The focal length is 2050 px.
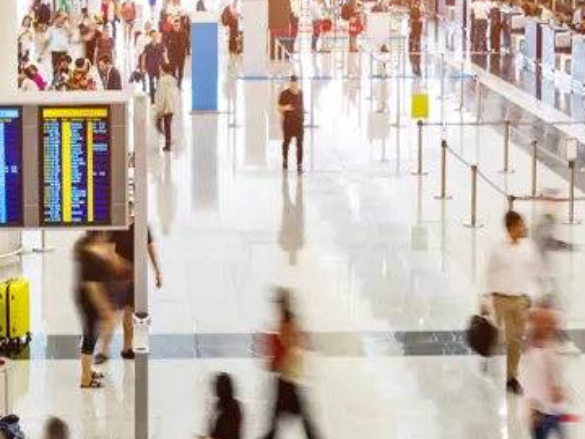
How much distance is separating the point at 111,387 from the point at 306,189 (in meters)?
10.3

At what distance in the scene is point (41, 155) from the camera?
12612 mm

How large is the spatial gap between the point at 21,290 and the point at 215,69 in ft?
60.5

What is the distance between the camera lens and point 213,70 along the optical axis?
3408 centimetres

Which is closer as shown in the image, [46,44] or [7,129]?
[7,129]

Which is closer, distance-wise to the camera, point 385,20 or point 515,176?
point 515,176

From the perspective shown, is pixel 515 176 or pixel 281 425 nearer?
pixel 281 425

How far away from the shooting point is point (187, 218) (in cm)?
2254

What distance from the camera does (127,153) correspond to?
41.7 feet

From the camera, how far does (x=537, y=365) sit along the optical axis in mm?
11828

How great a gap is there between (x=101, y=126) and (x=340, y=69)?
29789mm

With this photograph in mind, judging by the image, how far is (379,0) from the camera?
56.6 metres

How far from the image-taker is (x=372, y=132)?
30826 mm

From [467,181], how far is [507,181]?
509 mm

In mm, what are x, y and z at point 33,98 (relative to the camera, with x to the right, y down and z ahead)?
(-1597, -747, 12554)

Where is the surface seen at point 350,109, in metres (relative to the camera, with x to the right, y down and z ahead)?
(0.95, -1.82, 34.24)

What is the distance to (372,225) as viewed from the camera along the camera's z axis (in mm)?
22116

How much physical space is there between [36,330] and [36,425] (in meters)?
3.23

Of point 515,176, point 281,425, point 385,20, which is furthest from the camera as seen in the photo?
point 385,20

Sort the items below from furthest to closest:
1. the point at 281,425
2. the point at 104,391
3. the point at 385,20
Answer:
1. the point at 385,20
2. the point at 104,391
3. the point at 281,425

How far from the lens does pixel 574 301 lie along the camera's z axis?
59.4 ft

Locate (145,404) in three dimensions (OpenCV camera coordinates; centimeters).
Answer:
(-90, 113, 1249)

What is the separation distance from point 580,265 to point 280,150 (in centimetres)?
957
